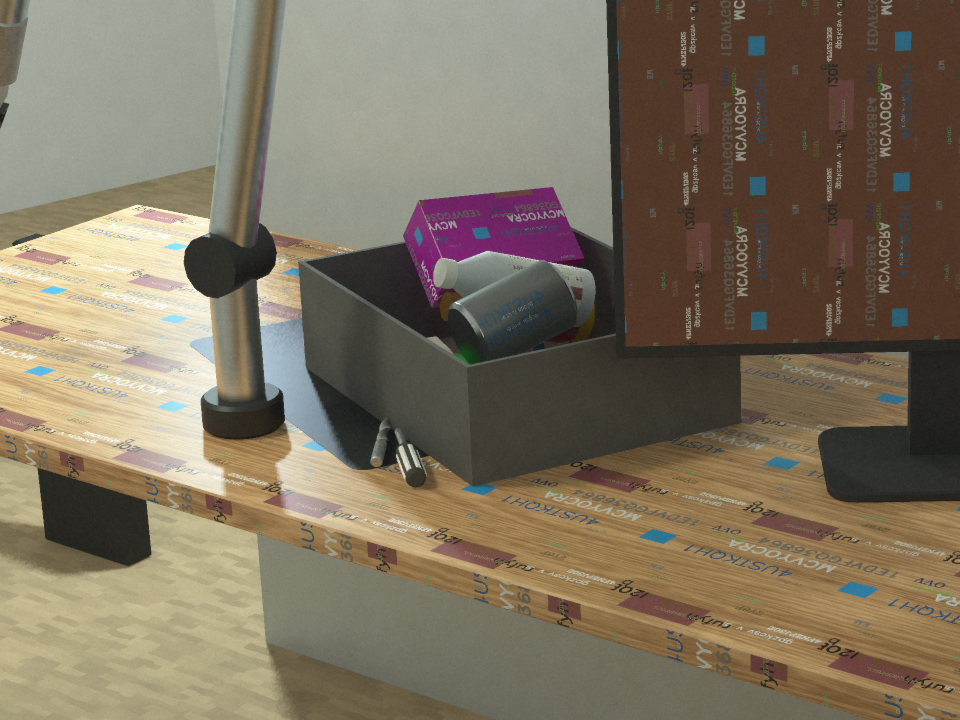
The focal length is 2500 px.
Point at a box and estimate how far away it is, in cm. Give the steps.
Position in the image: (489, 229)
Edge pixels: (412, 258), (564, 215)
Size in pixels = sqrt((564 - 412)^2 + (258 - 215)^2) = 158 px
Physical size: about 17.1 cm
Distance from the camera = focal length * physical size / size in pixels = 2500 * 17.1 / 158 = 270.6 cm
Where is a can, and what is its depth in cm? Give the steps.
Position in the image: (513, 314)
Edge pixels: (456, 342), (569, 287)
Size in pixels = sqrt((569 - 456)^2 + (342 - 287)^2) = 126 px
Physical size: about 12.4 cm
Distance from the camera = focal length * physical size / size in pixels = 2500 * 12.4 / 126 = 246.0 cm
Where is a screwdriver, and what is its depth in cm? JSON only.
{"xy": [409, 461], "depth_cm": 238.1}
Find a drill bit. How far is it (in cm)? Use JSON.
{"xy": [380, 444], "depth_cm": 244.9}
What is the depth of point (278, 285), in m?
2.986
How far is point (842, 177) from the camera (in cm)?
226.9
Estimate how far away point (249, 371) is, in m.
2.506
